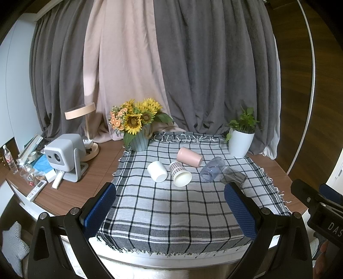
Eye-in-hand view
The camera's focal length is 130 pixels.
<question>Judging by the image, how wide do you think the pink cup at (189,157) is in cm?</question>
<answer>Roughly 6.8 cm</answer>
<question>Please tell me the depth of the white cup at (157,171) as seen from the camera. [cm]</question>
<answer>Roughly 49.3 cm</answer>
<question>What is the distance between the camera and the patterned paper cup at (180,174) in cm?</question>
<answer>Roughly 48.5 cm</answer>
